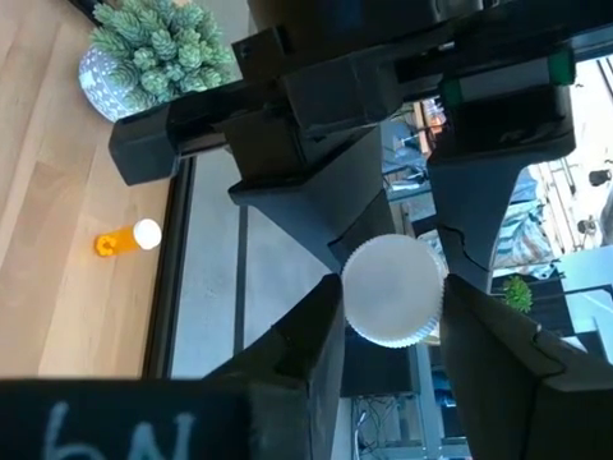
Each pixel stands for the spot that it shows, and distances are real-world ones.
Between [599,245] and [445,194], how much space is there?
4.403m

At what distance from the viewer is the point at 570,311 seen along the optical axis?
3393 millimetres

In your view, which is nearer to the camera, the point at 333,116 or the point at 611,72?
the point at 333,116

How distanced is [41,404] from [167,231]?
469 millimetres

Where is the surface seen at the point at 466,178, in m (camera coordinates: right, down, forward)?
(0.042, -0.014, 0.105)

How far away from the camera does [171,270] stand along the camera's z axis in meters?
0.467

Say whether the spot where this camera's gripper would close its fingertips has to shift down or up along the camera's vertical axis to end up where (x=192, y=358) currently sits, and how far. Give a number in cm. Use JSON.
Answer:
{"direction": "down", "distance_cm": 44.7}

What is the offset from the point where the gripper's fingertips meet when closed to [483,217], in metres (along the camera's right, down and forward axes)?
(0.029, -0.021, 0.004)

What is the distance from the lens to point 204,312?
1652 mm

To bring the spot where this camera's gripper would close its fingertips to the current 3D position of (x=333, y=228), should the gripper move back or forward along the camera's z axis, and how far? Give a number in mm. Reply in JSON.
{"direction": "forward", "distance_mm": 24}

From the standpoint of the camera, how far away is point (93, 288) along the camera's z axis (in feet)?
1.309

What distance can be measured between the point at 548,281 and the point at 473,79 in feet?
13.509

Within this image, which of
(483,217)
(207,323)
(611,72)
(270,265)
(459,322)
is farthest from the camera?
(611,72)

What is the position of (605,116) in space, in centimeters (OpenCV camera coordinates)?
(275.3, -104.0, 351.7)

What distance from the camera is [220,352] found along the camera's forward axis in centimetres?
168.3

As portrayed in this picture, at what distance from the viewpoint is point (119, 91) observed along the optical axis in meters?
0.407

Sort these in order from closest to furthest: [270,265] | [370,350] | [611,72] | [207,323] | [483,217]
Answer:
[483,217] → [207,323] → [270,265] → [370,350] → [611,72]

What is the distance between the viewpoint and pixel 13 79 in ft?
1.231

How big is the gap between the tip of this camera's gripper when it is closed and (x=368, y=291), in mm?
8

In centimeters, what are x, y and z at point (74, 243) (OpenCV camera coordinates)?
(-20.9, 1.2, 39.1)

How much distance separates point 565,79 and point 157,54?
37.0cm

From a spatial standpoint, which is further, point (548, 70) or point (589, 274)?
point (589, 274)

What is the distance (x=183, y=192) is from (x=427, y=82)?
17.18 inches

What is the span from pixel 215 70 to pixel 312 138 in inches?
13.21

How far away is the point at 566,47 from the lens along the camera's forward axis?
0.298ft

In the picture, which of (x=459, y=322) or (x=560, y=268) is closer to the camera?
(x=459, y=322)

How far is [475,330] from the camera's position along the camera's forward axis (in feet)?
0.250
